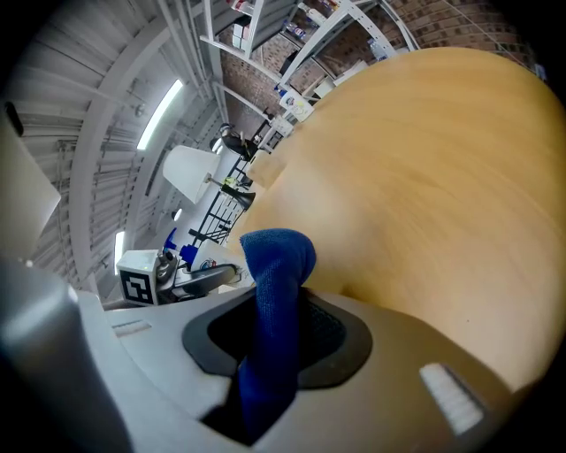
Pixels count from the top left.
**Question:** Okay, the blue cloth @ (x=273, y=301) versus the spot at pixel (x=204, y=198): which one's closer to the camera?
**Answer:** the blue cloth @ (x=273, y=301)

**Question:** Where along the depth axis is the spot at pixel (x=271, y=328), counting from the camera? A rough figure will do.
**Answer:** around 71 millimeters

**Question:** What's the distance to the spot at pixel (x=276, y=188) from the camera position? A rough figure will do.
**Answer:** around 376 millimeters

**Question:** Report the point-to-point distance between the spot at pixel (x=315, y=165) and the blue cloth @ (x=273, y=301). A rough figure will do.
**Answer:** around 254 millimeters

